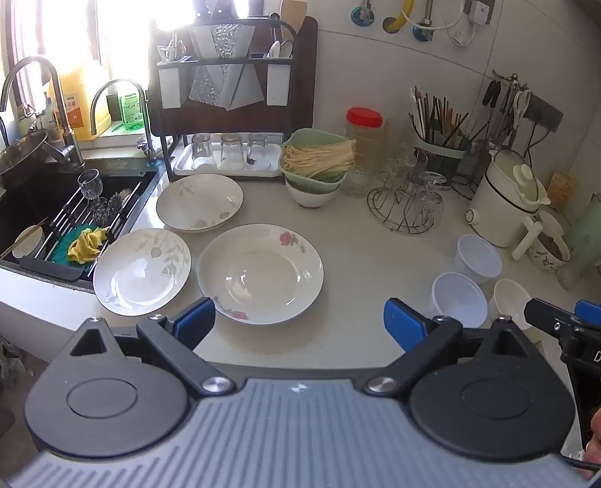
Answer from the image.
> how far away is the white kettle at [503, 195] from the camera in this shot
~0.488 m
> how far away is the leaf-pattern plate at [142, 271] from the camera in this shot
~0.379 m
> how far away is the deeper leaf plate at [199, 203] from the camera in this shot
~0.505 m
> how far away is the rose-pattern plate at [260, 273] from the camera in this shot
~0.417 m
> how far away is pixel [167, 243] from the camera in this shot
~0.408 m
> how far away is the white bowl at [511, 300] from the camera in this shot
~0.430 m
